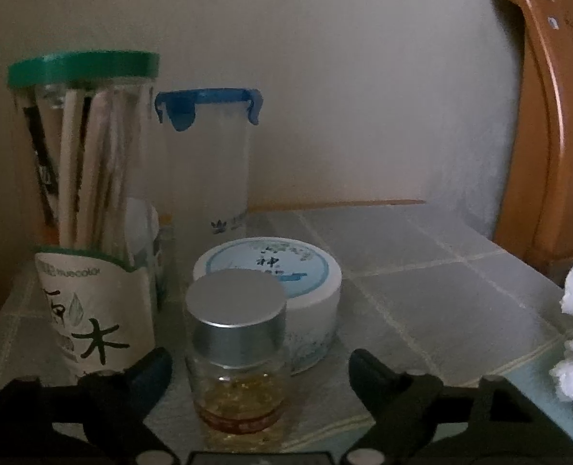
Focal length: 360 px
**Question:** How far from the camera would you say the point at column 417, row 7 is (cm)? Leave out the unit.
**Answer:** 54.1

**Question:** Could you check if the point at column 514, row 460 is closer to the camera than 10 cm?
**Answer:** Yes

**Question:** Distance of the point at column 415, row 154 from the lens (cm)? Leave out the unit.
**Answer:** 64.9

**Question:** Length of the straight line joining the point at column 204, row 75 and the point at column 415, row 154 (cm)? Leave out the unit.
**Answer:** 40.6

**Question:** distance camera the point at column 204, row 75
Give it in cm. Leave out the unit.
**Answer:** 52.0

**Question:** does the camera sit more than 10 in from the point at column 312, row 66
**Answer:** Yes

